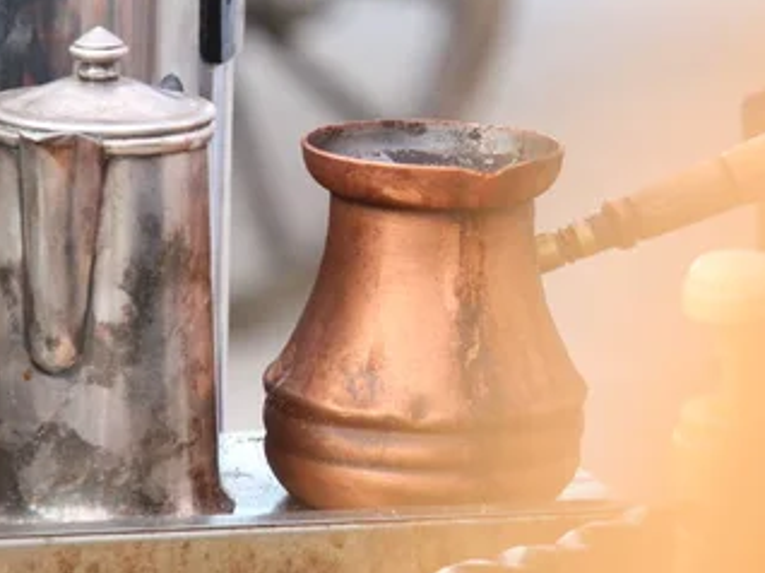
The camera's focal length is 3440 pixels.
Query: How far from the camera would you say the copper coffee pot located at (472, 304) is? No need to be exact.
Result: 97cm.
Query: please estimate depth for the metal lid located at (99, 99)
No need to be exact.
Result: 94cm.
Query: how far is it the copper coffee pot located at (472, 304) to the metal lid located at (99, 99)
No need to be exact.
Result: 12cm.
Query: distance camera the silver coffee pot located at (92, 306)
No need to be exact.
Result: 94cm.
